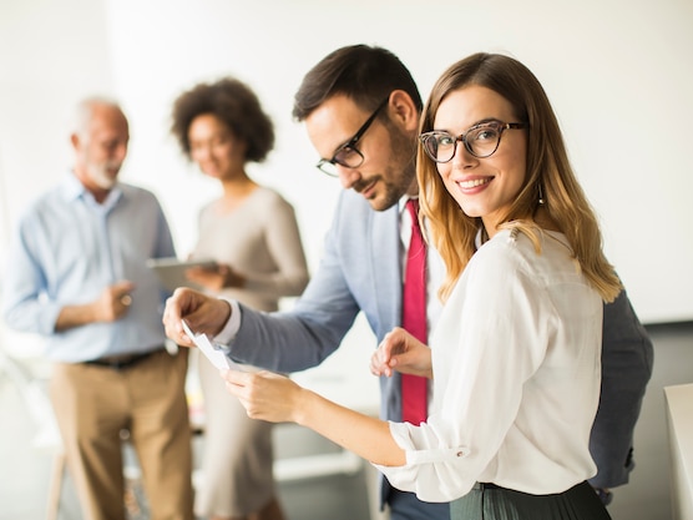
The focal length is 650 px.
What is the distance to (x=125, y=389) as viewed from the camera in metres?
2.42

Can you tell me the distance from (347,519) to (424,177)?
2.19m

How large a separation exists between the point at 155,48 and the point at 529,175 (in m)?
1.52

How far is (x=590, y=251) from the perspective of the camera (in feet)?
3.23

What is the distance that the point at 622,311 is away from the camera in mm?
1189

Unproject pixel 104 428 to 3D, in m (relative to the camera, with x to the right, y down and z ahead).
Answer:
(-0.92, 0.64, 2.44)

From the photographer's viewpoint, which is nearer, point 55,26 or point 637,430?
point 637,430

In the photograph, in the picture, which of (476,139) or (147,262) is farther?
(147,262)

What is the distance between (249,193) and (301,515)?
1580 millimetres

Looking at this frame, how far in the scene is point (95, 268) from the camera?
2.40 metres

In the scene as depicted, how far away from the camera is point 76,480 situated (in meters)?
2.47

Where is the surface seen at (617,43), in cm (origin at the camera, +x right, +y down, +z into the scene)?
(54, -44, 131)

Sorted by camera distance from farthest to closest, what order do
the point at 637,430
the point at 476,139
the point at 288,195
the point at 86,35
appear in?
the point at 86,35 → the point at 288,195 → the point at 637,430 → the point at 476,139

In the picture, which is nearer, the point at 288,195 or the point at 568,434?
the point at 568,434

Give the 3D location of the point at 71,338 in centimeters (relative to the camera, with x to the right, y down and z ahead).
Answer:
(-102, 29, 239)

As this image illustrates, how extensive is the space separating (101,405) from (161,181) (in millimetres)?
877

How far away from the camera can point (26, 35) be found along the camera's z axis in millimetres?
2489

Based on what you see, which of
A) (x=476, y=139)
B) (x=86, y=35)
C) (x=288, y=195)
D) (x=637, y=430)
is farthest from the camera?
(x=86, y=35)

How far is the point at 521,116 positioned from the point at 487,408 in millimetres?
441

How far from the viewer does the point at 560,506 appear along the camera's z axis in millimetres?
1082

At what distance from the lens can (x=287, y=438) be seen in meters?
3.67

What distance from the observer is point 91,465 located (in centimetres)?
244

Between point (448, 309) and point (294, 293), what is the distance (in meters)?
1.06
